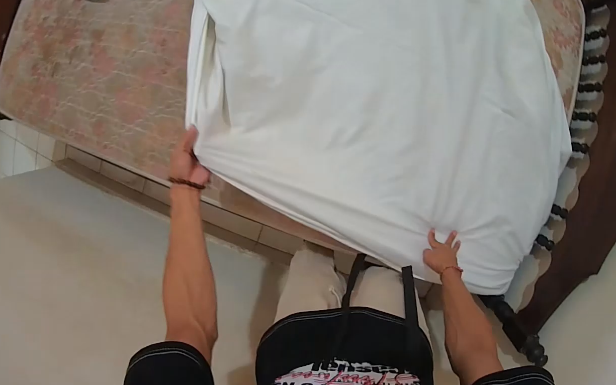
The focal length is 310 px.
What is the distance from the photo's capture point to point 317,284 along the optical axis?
63.2 cm

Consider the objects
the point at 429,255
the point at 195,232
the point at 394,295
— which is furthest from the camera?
the point at 429,255

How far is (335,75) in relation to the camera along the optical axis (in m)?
0.66

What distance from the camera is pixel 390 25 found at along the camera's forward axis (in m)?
0.64

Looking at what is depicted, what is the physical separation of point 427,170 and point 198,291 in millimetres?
569

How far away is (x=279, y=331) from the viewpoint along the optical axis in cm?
82.5

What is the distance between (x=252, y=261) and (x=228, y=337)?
42.8cm

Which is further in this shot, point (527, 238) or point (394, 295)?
point (527, 238)

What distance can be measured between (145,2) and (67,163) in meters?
1.17

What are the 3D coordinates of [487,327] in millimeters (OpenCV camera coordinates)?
(283, 213, 395)

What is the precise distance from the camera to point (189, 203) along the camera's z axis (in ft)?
1.60

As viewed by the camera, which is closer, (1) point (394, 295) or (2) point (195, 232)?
(2) point (195, 232)

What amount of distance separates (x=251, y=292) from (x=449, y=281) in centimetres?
66.5

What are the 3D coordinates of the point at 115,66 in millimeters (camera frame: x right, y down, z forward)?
(-539, -356, 700)

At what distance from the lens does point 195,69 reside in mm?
532

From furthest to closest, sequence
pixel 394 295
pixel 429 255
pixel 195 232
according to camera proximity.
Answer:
1. pixel 429 255
2. pixel 394 295
3. pixel 195 232

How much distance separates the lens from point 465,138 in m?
0.68

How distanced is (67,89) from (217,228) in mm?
836

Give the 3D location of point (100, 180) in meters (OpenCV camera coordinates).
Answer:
(-0.995, -0.057, 1.255)

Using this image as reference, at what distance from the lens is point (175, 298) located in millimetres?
386

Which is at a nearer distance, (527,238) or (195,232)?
(195,232)

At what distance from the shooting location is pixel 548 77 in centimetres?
57.6

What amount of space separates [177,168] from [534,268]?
0.97m
